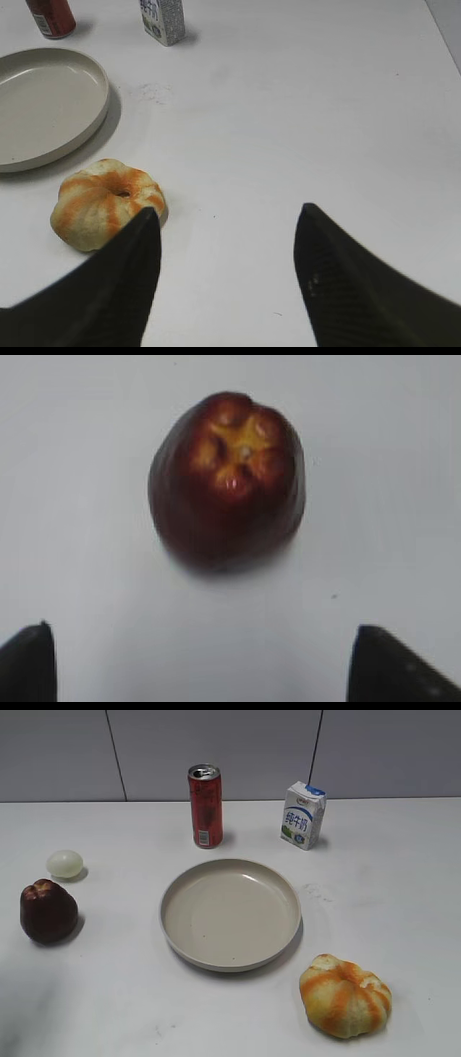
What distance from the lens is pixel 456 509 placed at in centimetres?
31.0

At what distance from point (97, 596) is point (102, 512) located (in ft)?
0.14

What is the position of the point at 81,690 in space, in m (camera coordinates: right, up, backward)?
(-0.071, -0.076, -0.272)

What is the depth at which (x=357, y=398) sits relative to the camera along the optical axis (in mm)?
316

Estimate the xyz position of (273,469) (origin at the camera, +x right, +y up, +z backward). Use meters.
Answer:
(0.016, 0.022, -0.219)

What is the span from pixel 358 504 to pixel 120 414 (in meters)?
0.13

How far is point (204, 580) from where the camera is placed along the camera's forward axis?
28.8cm

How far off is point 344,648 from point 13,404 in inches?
8.20

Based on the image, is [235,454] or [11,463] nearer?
[235,454]

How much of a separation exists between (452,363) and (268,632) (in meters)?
0.18

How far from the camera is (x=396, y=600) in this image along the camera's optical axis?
0.30m

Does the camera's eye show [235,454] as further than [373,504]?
No

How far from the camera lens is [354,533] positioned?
302 mm

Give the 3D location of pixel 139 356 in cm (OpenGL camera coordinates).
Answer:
(-4.9, 9.2, -30.6)

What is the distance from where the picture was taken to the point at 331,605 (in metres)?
0.29

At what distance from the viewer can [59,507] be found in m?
0.29

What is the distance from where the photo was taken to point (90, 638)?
10.90 inches

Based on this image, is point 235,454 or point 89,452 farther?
point 89,452

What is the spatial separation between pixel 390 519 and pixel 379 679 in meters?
0.21

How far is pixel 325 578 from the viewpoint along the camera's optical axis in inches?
11.64

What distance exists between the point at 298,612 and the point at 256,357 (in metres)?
0.14
